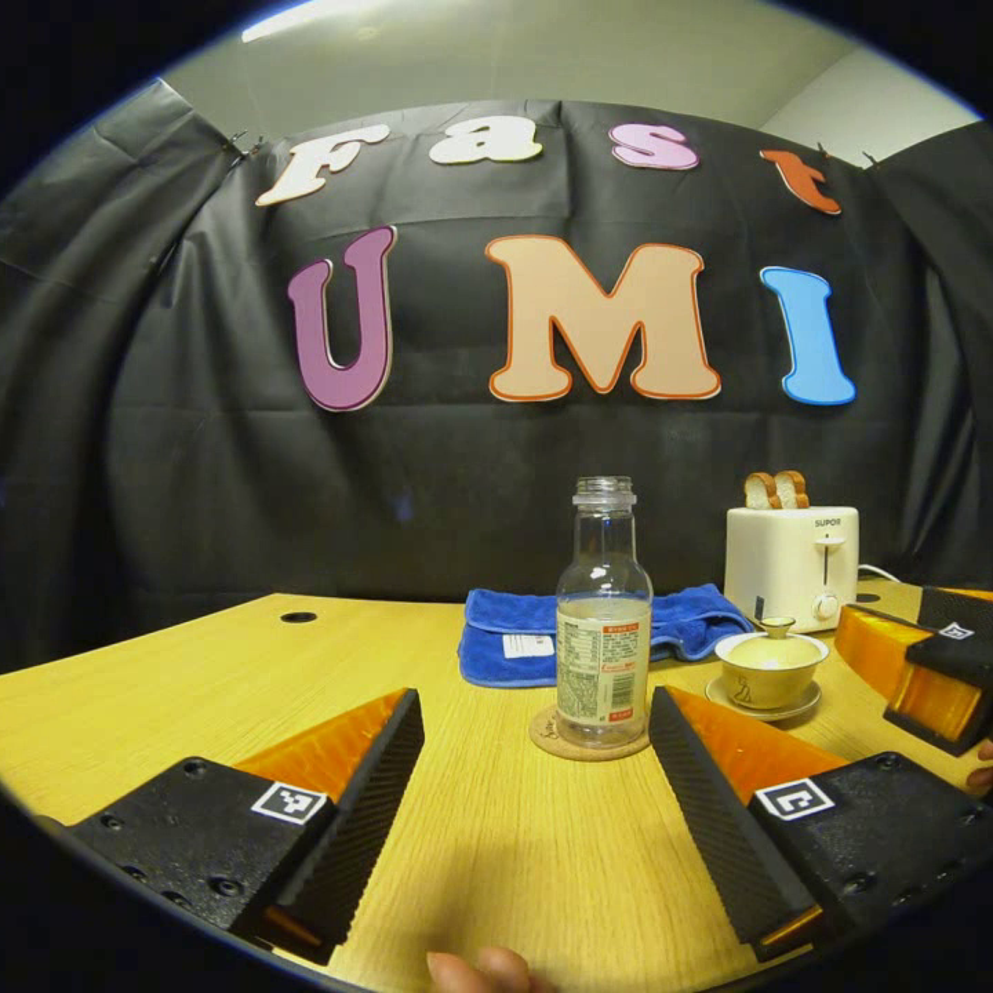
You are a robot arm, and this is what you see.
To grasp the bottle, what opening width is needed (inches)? 2.2 inches
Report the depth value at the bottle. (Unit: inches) 9.9 inches
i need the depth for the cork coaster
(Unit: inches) 10.7 inches
